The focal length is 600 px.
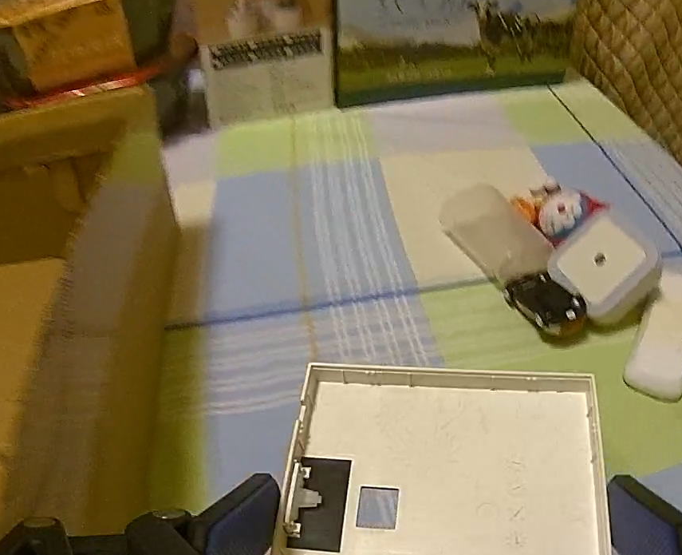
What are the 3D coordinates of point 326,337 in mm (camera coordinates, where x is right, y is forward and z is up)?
(-9, 373, -37)

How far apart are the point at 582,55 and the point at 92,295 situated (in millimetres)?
699

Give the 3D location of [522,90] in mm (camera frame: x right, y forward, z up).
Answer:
(200, 638, 218)

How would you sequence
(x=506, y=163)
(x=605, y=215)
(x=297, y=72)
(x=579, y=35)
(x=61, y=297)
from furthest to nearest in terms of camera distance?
(x=579, y=35)
(x=297, y=72)
(x=506, y=163)
(x=605, y=215)
(x=61, y=297)

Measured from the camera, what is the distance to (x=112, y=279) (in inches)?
11.30

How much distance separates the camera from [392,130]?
56.9cm

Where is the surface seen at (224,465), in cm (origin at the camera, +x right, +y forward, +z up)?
(-6.5, 30.5, -9.9)

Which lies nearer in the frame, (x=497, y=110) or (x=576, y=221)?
(x=576, y=221)

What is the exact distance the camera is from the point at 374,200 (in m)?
0.483

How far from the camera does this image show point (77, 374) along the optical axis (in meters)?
0.229

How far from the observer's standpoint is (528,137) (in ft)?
1.825

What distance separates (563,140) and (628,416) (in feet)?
1.087

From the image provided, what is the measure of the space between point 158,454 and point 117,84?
351 mm

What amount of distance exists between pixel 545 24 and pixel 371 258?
372mm

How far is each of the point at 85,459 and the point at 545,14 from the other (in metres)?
0.605

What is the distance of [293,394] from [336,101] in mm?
365

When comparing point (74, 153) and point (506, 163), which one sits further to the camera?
point (506, 163)

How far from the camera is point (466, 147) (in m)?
0.542

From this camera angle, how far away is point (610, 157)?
1.721 feet

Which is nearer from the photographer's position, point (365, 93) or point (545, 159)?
point (545, 159)

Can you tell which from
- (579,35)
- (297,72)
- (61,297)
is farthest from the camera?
(579,35)

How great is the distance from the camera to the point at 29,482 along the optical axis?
0.171 m

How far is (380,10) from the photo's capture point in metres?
0.545
